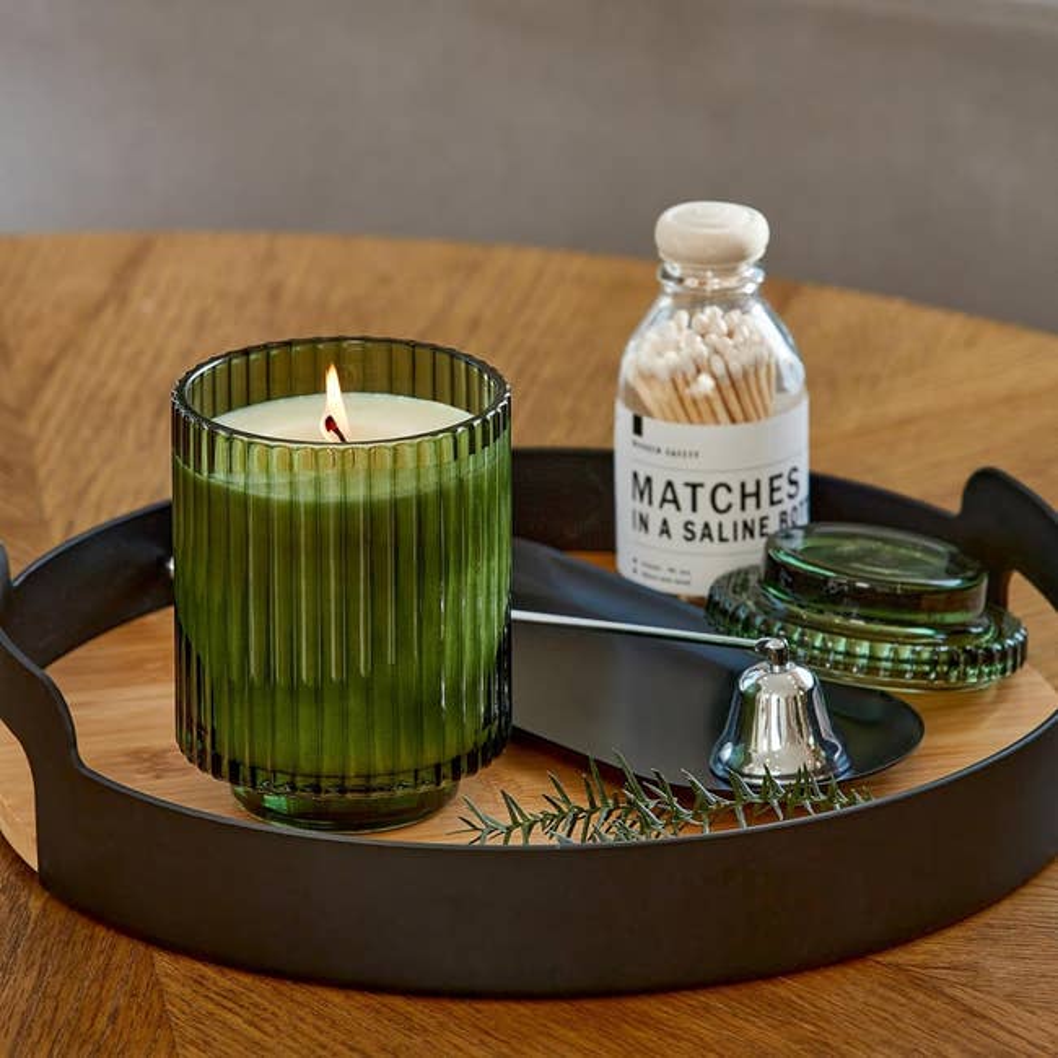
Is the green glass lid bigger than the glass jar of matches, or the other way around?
The glass jar of matches.
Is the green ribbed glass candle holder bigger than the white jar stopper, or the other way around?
The green ribbed glass candle holder.
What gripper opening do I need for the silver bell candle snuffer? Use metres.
0.042 m.
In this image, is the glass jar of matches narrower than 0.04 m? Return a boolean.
False
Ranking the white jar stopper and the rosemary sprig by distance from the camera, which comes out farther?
The white jar stopper.
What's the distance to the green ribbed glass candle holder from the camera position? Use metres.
0.783 m.
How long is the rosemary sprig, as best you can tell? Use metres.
0.108 m.
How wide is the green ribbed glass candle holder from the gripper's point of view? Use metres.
0.088 m.
